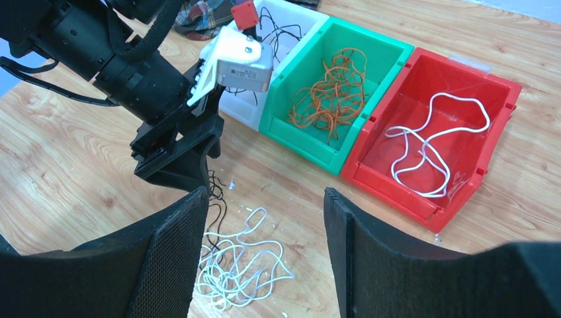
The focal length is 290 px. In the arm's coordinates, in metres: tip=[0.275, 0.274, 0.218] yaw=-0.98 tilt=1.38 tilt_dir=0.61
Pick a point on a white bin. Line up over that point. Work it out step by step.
White bin: pixel (242, 104)
Going straight down, the gripper lands at: (293, 260)
Offset right in the picture ≈ -0.061 m
Offset up in the picture ≈ 0.194 m
Picture right, in the arm's axes = (cos(yaw), sin(yaw)) = (cos(-0.98), sin(-0.98)) = (0.557, -0.830)
Picture up, in the arm's axes = (-sin(yaw), cos(yaw)) = (0.830, 0.557)
Move = offset right × picture right + offset up × picture up = -0.061 × (0.557, -0.830) + 0.194 × (0.830, 0.557) = (0.127, 0.159) m
Goal = tip + move = (0.275, 0.274) + (0.127, 0.159) = (0.402, 0.433) m
Length of the move = √(0.127² + 0.159²) = 0.203 m
Lined up before moving (within 0.02 m)? 0.203 ≥ 0.02, so no
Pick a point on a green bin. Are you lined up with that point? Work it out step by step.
Green bin: pixel (339, 34)
Going straight down, the gripper lands at: (293, 260)
Offset right in the picture ≈ 0.075 m
Offset up in the picture ≈ 0.279 m
Picture right, in the arm's axes = (cos(yaw), sin(yaw)) = (cos(-0.98), sin(-0.98)) = (0.557, -0.830)
Picture up, in the arm's axes = (-sin(yaw), cos(yaw)) = (0.830, 0.557)
Move = offset right × picture right + offset up × picture up = 0.075 × (0.557, -0.830) + 0.279 × (0.830, 0.557) = (0.273, 0.093) m
Goal = tip + move = (0.275, 0.274) + (0.273, 0.093) = (0.548, 0.367) m
Length of the move = √(0.273² + 0.093²) = 0.288 m
Lined up (within 0.02 m)? 0.288 ≥ 0.02, so no
